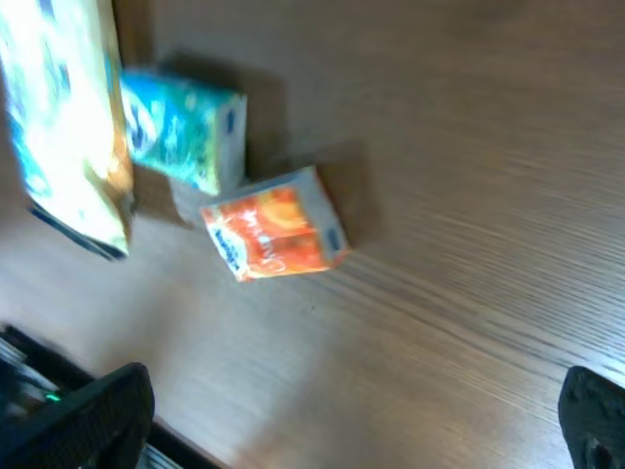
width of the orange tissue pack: 5.0 centimetres
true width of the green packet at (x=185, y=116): 7.1 centimetres
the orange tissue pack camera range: 21.6 centimetres
